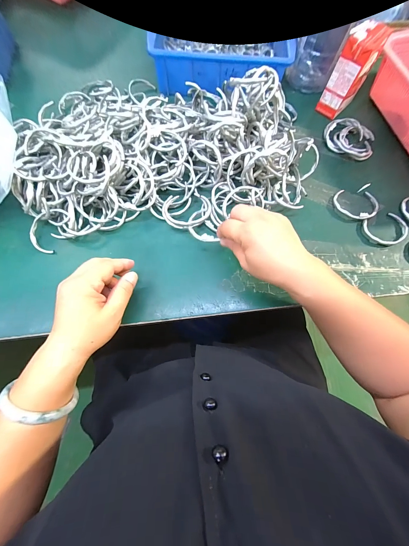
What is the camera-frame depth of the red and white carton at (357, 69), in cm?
38.6
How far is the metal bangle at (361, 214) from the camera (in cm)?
36.8
